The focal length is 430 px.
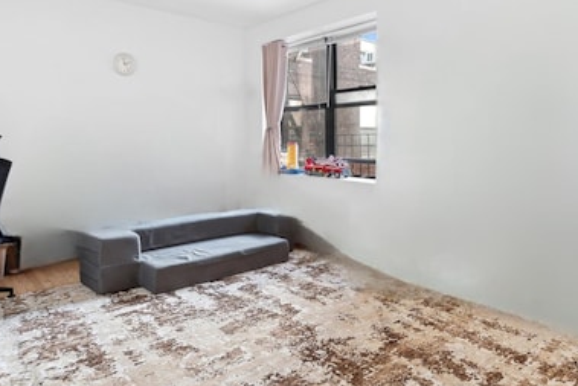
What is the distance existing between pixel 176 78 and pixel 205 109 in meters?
0.50

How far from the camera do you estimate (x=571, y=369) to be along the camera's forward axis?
235 centimetres

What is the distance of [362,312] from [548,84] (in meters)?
1.97

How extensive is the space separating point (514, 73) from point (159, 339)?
2.89 meters

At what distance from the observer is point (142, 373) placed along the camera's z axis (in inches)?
91.0

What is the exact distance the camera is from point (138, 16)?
177 inches

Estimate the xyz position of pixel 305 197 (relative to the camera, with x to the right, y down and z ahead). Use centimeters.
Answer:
(18, 3, 473)

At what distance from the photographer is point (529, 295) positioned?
3.00m

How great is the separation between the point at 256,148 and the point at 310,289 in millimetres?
2272

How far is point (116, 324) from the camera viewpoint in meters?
2.89

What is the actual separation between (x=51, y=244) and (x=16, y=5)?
7.33ft

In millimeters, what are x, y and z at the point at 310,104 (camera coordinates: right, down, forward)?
(244, -1023, 4860)

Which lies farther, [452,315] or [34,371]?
[452,315]

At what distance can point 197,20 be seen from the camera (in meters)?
4.95

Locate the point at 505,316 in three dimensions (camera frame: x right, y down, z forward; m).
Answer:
(1.48, 0.83, 3.04)

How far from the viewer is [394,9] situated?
11.9 ft

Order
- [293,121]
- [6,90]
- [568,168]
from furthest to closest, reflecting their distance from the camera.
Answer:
[293,121] > [6,90] > [568,168]

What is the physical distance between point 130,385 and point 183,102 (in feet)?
11.3

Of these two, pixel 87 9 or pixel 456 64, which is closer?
pixel 456 64

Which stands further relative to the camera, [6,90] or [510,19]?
[6,90]

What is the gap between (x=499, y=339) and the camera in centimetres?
268

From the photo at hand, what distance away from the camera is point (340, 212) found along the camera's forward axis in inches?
172

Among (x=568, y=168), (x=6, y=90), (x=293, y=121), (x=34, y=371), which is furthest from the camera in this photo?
(x=293, y=121)
